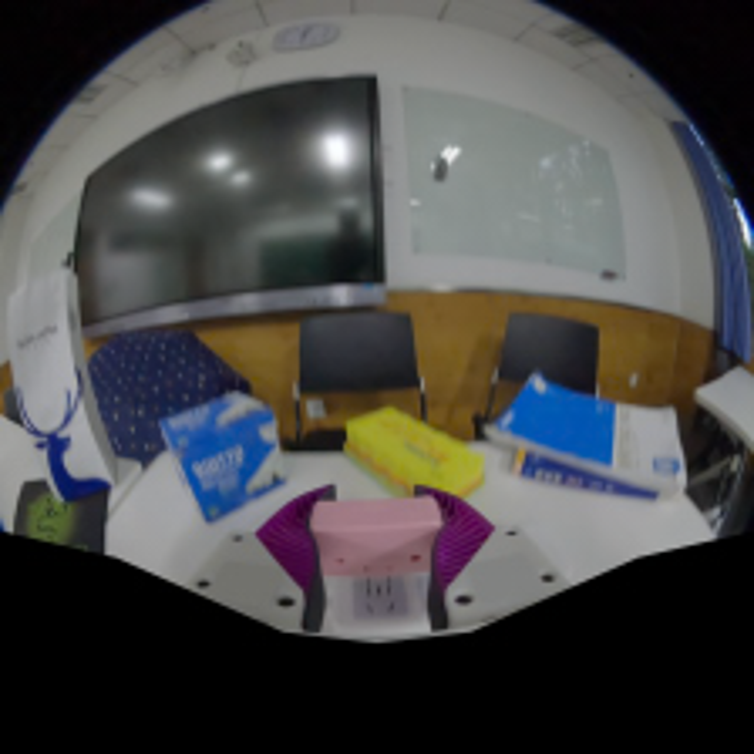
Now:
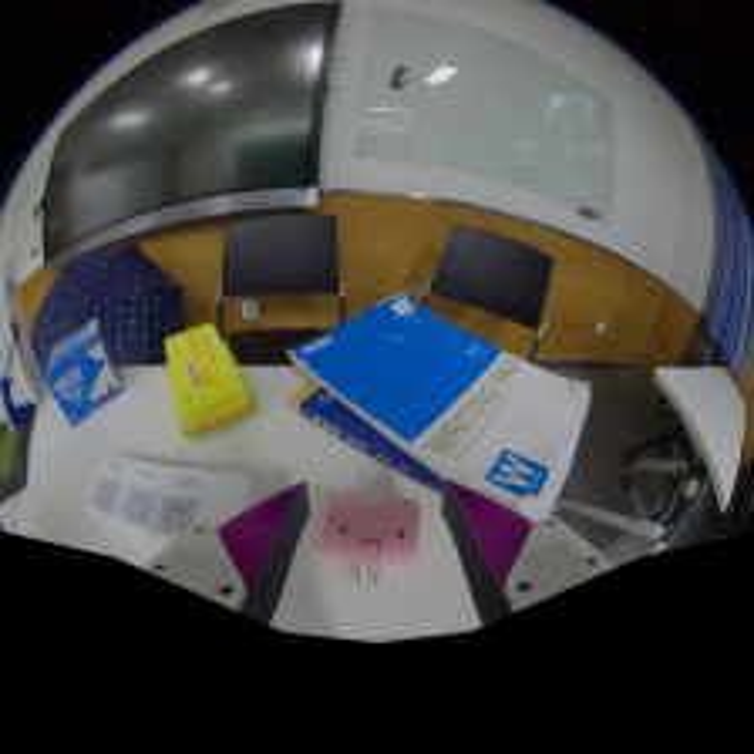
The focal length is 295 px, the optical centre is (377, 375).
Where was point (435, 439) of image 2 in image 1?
[620, 461]
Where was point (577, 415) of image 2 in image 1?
[674, 429]
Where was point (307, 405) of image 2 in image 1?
[529, 465]
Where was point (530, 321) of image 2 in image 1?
[587, 388]
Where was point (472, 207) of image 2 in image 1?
[517, 292]
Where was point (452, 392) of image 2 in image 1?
[608, 435]
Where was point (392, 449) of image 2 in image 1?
[597, 478]
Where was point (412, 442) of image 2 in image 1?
[611, 467]
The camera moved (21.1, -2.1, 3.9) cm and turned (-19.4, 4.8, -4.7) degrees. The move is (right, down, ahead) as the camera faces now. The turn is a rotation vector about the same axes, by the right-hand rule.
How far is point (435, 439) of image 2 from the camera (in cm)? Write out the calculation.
In image 1: (620, 461)
Lens distortion: too large to triangulate
Estimated depth ≈ 25.4 cm
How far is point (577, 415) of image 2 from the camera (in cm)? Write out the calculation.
In image 1: (674, 429)
Lens distortion: too large to triangulate
Estimated depth ≈ 27.6 cm
